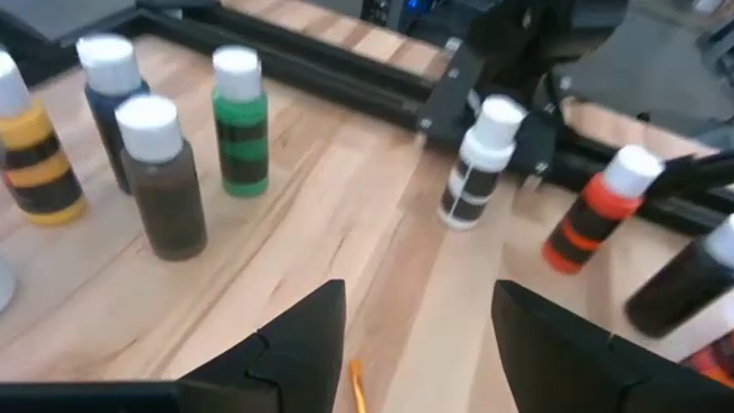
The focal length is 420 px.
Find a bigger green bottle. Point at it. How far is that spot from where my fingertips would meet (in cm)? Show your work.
Where the fingertips would meet: at (428, 296), depth ≈ 11.0 cm
Bigger green bottle: at (240, 99), depth ≈ 25.5 cm
Ahead = object depth - fingertip depth = 25.5 - 11.0 = 14.5 cm
Right of the fingertips ≈ -10.1 cm
Down from the fingertips ≈ -9.4 cm
Distance = √(ahead² + right² + down²) = √(14.5² + (-10.1)² + (-9.4)²) = 20.0 cm
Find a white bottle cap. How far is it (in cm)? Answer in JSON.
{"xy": [0, 95], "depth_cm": 20.5}
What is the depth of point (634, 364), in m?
0.064
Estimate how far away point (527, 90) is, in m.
0.352
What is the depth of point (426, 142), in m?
0.393
